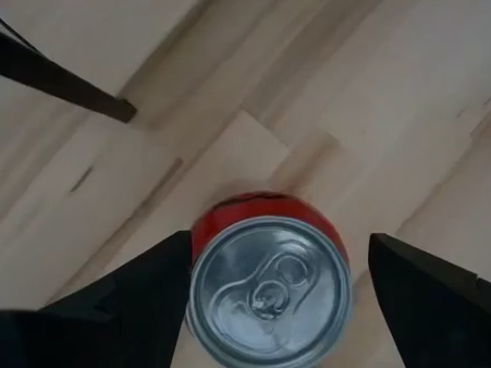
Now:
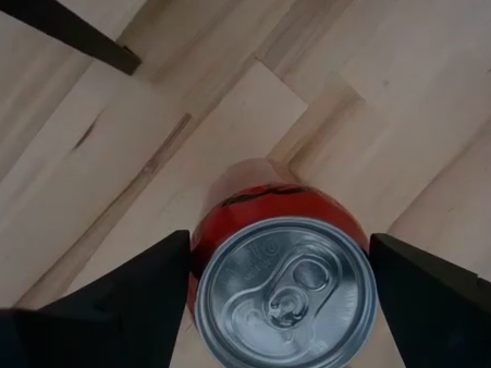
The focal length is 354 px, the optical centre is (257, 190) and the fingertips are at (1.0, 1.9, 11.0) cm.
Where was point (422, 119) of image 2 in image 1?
[397, 162]
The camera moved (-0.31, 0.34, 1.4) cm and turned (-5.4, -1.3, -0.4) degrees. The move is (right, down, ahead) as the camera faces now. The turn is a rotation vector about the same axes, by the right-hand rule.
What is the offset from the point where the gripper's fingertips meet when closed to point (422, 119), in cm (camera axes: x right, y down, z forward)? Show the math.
Same point in image 1: (397, 162)
Lens distortion: small
Without the rotation = (397, 162) rotated by (5.4, 1.3, 0.4) degrees = (408, 129)
Disparity in x = 408 - 422 = -14 px
Pixels from centre = 408 - 257 = 151 px
Depth = (focal length * move right - pixels from centre * move ahead) / disparity = (354 * (-0.31) - 151 * 1.4) / (-14) = (-109.74 - 211.4) / (-14) = -321.14 / (-14) = 22.9 cm
Right of the camera ≈ 10.8 cm
Down from the camera ≈ -4.7 cm
From the fingertips = (right, down, depth) - fingertips = (10.8, -4.7, 22.9) - (1.0, 1.9, 11.0) = (9.8, -6.6, 11.9) cm
Between the fingers? no
